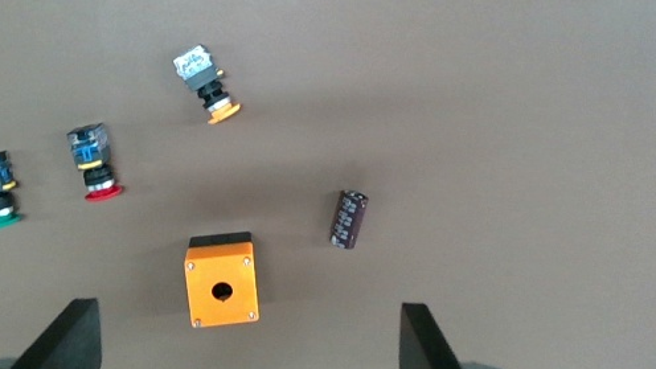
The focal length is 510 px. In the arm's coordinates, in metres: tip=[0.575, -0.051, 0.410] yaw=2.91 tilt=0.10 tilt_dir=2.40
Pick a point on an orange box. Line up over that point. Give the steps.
Orange box: pixel (220, 259)
Going straight down, the gripper lands at: (243, 123)
Error right in the picture ≈ -0.028 m
Error up in the picture ≈ -0.134 m
Picture right, in the arm's axes = (cos(yaw), sin(yaw)) = (cos(2.91), sin(2.91)) = (-0.973, 0.230)
Picture up, in the arm's axes = (-sin(yaw), cos(yaw)) = (-0.230, -0.973)
Move = error right × picture right + error up × picture up = -0.028 × (-0.973, 0.230) + (-0.134) × (-0.230, -0.973) = (0.058, 0.124) m
Goal = tip + move = (0.575, -0.051) + (0.058, 0.124) = (0.633, 0.073) m
Length of the move = √(0.058² + 0.124²) = 0.137 m
Already lined up (within 0.02 m)? 0.137 ≥ 0.02, so no
